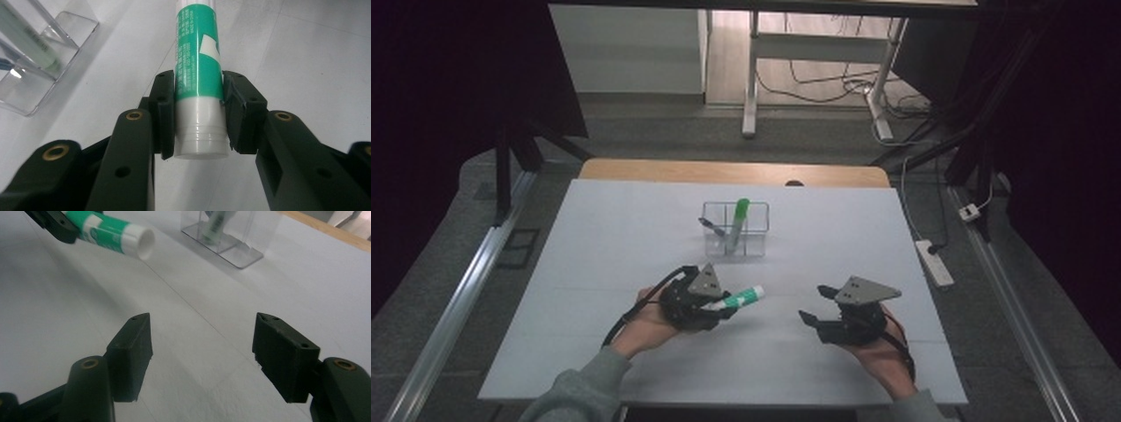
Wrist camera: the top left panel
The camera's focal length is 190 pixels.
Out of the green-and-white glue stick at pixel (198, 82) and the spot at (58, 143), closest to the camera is the spot at (58, 143).
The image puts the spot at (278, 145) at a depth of 0.065 m.
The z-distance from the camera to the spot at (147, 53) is 0.202 m.
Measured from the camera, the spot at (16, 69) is 0.199 m away.
